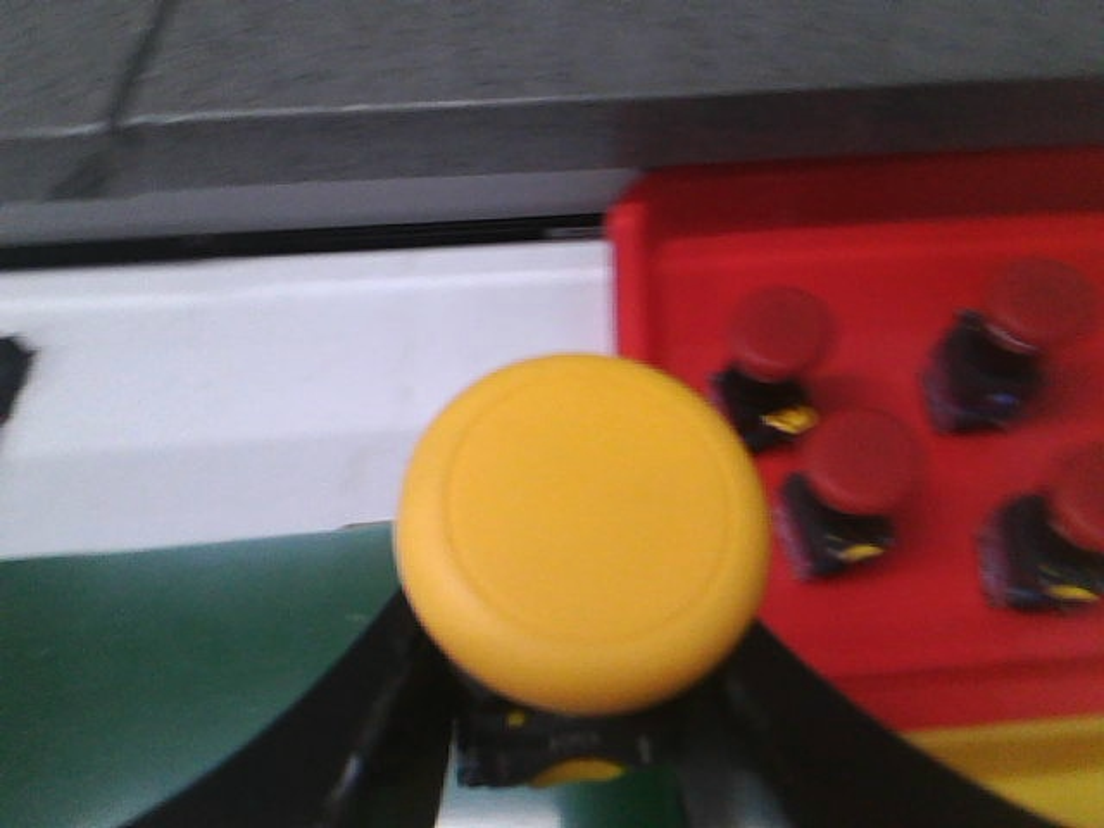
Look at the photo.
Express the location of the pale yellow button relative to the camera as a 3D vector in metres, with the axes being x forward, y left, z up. (0.079, -0.003, -0.012)
